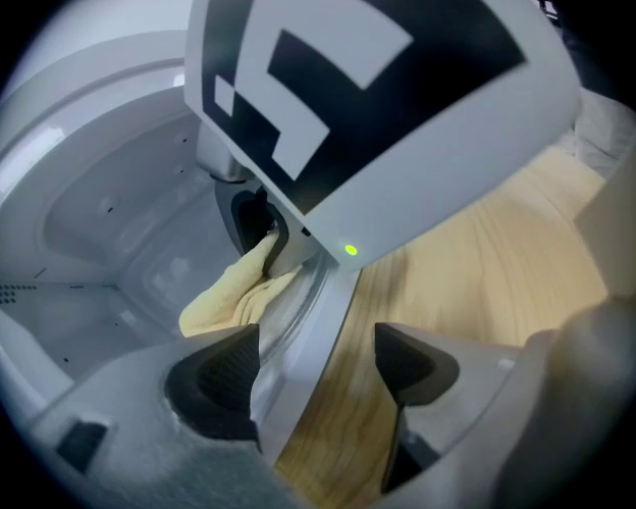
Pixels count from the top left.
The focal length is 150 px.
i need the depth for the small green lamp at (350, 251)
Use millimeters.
Around 59 mm.
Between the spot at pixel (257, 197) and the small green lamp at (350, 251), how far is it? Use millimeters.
Best guess: 88 mm.
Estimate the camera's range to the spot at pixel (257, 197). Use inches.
I'd estimate 4.3 in.
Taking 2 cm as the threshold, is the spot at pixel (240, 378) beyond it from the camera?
Yes
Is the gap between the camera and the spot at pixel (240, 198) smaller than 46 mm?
No
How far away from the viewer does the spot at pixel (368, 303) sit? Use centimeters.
Around 13.2 cm.
